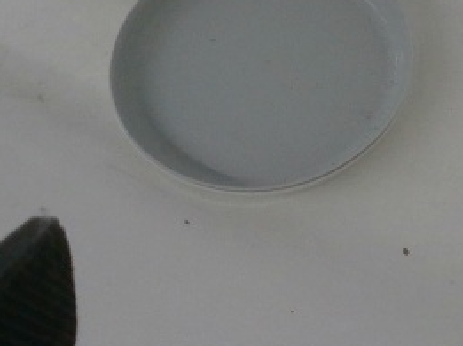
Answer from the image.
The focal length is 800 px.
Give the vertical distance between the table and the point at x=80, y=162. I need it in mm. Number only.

0

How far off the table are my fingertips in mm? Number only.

306

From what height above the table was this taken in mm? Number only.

423

